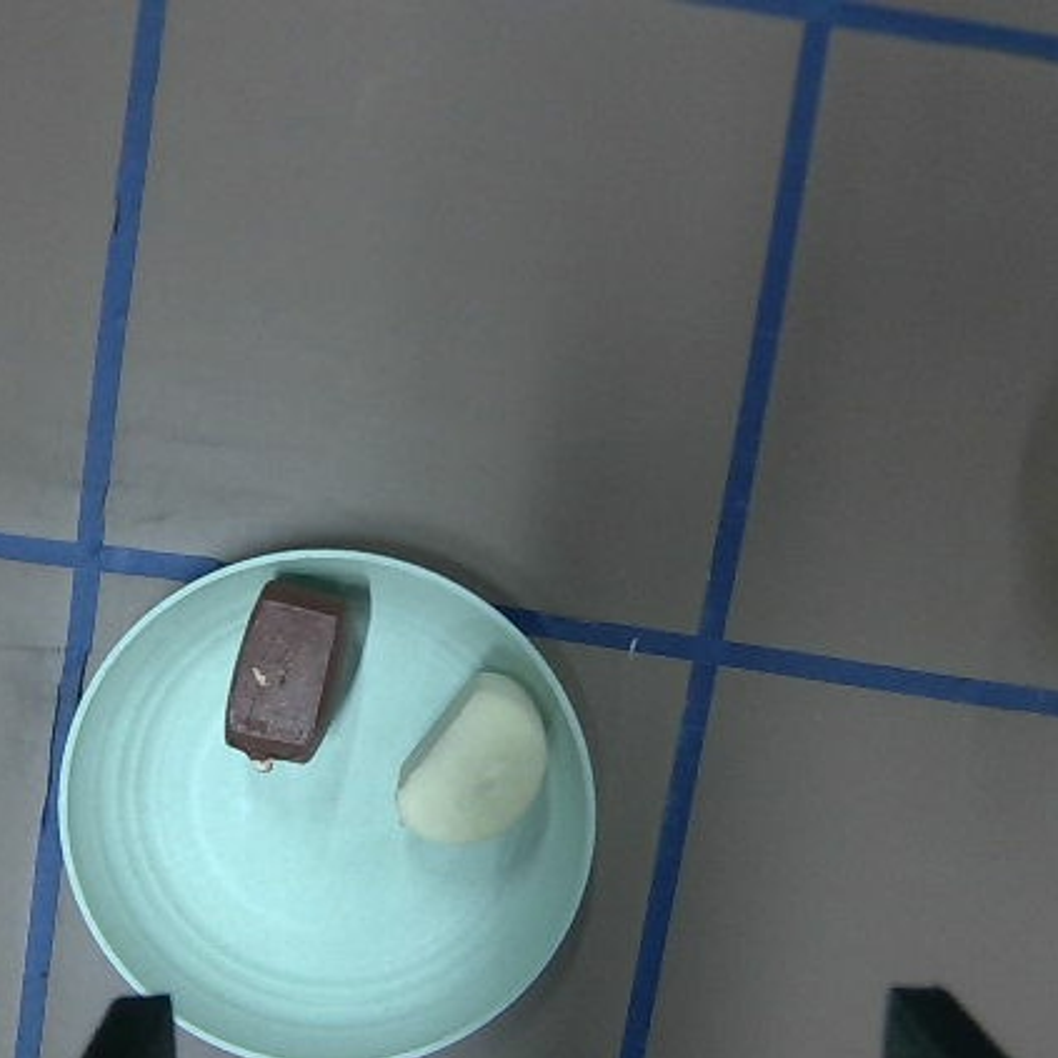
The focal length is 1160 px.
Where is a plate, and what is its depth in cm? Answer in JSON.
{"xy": [321, 939], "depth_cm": 45.6}
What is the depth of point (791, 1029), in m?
0.47
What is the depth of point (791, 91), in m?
0.42
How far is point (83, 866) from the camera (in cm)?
43.4
